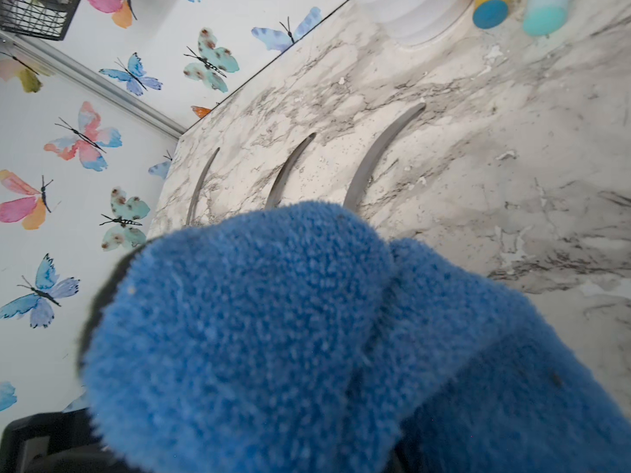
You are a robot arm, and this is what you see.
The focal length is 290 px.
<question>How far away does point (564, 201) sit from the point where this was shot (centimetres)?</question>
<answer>About 17.0 centimetres.</answer>
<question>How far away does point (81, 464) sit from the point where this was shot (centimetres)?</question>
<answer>About 13.0 centimetres.</answer>
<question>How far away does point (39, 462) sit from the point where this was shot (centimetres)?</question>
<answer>About 12.8 centimetres.</answer>
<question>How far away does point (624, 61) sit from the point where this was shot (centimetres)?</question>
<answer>About 17.0 centimetres.</answer>
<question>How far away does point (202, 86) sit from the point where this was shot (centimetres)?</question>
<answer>About 68.1 centimetres.</answer>
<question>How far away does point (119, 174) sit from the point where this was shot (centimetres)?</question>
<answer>About 74.2 centimetres.</answer>
